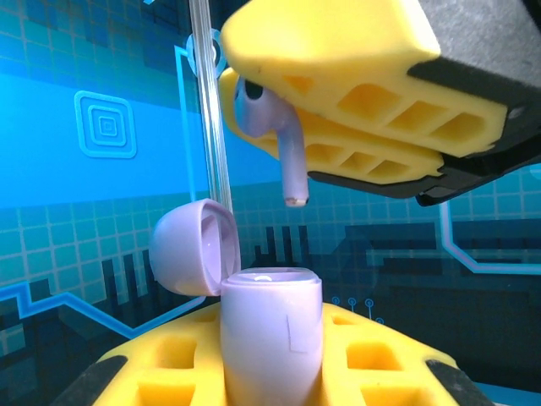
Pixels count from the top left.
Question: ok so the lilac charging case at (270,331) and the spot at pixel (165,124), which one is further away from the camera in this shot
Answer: the spot at pixel (165,124)

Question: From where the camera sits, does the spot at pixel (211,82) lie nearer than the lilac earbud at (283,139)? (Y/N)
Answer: N

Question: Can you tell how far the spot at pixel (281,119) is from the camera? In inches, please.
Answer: 2.9 in

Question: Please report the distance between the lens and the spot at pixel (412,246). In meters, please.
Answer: 0.641 m

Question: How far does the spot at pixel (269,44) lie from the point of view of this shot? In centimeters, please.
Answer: 6.1 cm

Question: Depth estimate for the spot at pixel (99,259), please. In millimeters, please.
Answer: 565 mm

